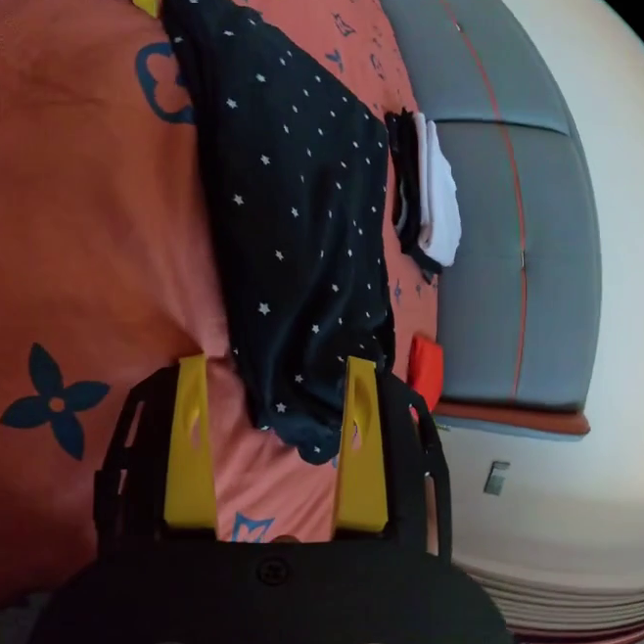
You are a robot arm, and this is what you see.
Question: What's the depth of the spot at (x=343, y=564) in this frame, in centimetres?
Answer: 4.1 centimetres

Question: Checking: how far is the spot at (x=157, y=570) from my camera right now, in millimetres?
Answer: 32 millimetres

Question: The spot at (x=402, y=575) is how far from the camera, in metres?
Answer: 0.040 metres

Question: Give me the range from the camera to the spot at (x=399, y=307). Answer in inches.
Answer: 20.3 inches

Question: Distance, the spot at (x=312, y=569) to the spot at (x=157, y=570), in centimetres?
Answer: 3.1 centimetres

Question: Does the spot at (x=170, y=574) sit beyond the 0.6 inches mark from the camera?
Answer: Yep

